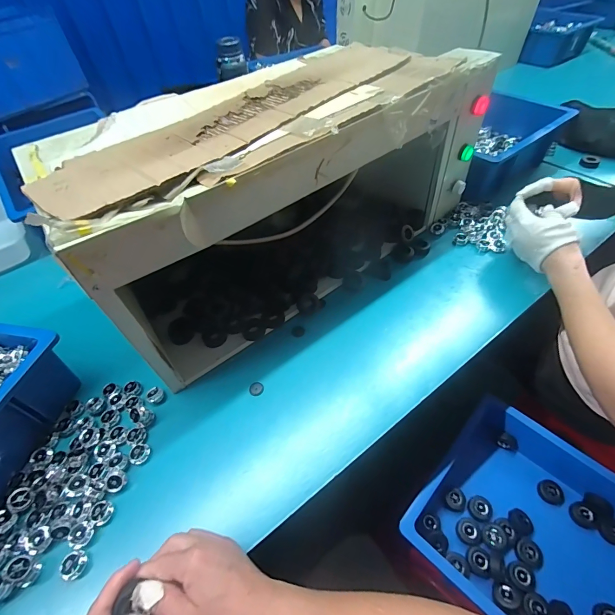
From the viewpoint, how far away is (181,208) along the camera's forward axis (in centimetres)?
34.6

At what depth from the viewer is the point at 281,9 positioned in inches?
67.84

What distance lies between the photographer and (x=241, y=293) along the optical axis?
0.59m

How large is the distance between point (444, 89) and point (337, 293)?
35.7 cm

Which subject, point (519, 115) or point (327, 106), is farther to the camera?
point (519, 115)

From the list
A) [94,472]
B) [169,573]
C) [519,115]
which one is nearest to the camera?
[169,573]

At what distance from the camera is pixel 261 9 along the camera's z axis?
5.654ft

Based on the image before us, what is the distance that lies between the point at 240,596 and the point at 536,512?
575 millimetres

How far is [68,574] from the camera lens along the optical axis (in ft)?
1.22

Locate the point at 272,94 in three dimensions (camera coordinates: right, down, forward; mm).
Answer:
(-55, -332, 515)

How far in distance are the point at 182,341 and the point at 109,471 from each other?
8.00 inches

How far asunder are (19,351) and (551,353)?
0.91 meters

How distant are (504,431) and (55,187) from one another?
831 millimetres

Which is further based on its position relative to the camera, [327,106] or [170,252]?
[327,106]

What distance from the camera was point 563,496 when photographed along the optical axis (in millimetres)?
623

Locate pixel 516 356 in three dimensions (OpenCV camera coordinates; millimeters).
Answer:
(393, 92, 633)

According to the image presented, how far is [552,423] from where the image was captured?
80.4 centimetres

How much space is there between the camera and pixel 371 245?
677 millimetres

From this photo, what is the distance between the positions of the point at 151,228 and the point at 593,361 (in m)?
0.58

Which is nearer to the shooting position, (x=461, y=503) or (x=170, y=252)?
(x=170, y=252)

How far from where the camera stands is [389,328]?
23.14 inches

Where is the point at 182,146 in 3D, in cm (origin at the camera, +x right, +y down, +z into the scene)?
(-15.8, -20.5, 42.1)

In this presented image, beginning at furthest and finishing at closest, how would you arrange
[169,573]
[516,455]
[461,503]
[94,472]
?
[516,455], [461,503], [94,472], [169,573]
